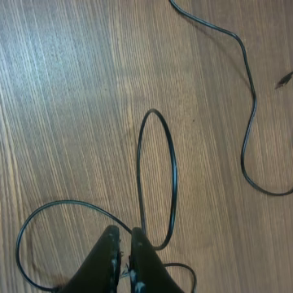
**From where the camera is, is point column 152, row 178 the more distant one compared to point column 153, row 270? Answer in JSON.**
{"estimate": true}

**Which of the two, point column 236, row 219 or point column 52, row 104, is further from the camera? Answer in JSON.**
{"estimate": "point column 236, row 219"}

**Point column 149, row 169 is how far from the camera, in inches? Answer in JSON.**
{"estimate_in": 12.5}

